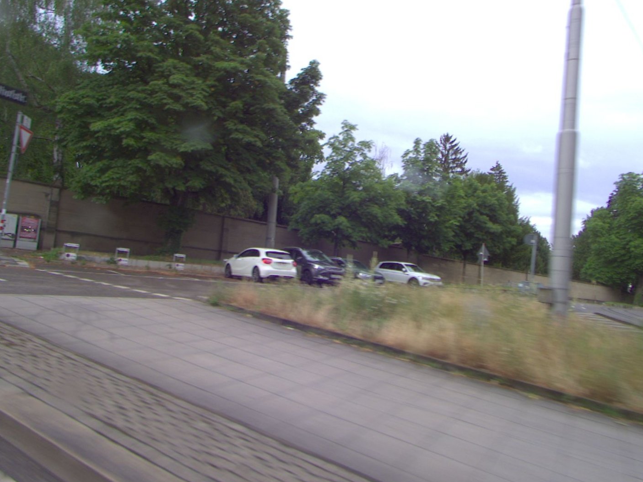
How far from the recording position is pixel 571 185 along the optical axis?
31.9 ft

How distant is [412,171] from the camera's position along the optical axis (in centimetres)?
3172

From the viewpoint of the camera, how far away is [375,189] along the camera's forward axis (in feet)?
83.0

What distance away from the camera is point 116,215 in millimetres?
23031

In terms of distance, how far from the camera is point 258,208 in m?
41.7

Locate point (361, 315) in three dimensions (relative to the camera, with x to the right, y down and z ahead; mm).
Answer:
(825, 1480, 9261)

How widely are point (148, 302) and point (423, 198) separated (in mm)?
23162

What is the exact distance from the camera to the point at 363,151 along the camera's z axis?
27583 mm

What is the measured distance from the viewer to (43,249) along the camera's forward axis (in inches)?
823

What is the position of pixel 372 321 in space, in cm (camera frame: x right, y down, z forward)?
(103, 156, 907)

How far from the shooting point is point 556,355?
6732 millimetres

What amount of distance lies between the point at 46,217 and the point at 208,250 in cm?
800

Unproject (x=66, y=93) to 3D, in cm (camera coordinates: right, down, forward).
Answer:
(-1082, -606, 1943)

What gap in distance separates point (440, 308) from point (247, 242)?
20168mm

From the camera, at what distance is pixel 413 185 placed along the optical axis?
2812 centimetres

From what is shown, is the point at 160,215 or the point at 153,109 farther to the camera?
the point at 160,215

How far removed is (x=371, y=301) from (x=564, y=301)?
4105 millimetres

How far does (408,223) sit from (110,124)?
18811 millimetres

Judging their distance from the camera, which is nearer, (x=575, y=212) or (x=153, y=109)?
(x=575, y=212)

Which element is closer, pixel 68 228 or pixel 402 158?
pixel 68 228

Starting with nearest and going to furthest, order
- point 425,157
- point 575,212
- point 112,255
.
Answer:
point 575,212 < point 112,255 < point 425,157

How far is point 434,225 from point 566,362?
24.9 metres

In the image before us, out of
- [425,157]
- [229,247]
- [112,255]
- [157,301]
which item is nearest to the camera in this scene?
[157,301]
